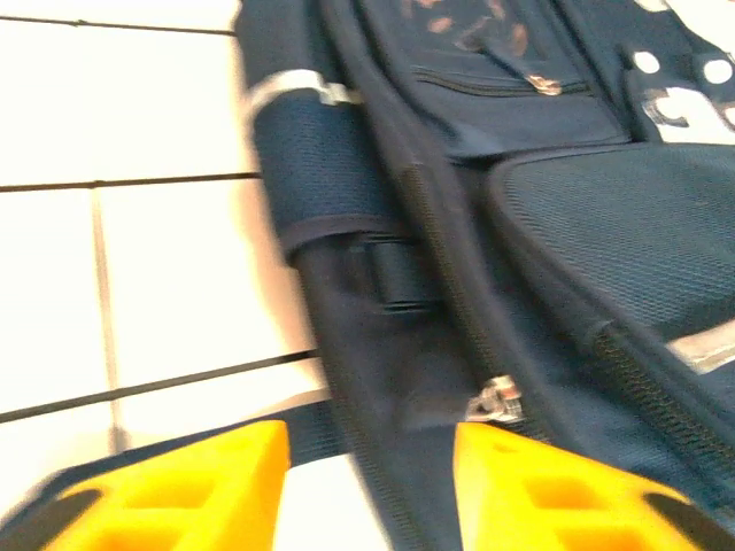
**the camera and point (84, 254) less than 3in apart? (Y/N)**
N

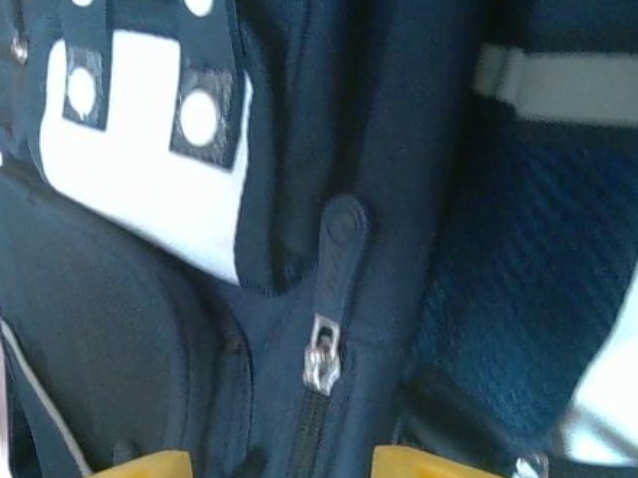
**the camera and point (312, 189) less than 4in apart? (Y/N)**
N

